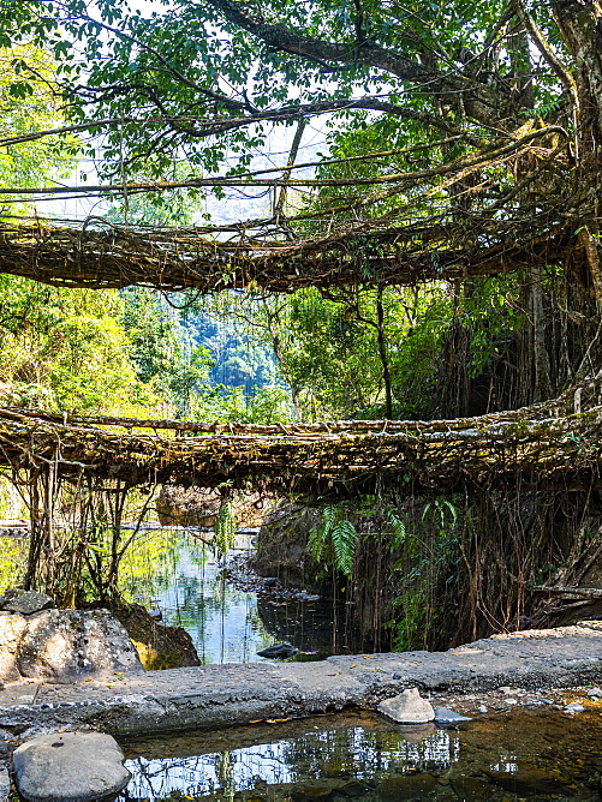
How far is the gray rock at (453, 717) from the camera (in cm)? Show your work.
Edges: (434, 716), (473, 718)
Real span ≈ 20.6 cm
Span in the image = √((473 − 434)² + (718 − 716)²) = 39 px
Focal length ≈ 810 px
Distance = focal length × real span / span in the image = 810 × 20.6 / 39 = 427.8 cm
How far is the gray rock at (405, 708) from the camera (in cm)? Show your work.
Edges: (376, 709), (434, 709)
Real span ≈ 30.6 cm
Span in the image = 434 − 376 = 58 px
Distance = focal length × real span / span in the image = 810 × 30.6 / 58 = 427.3 cm
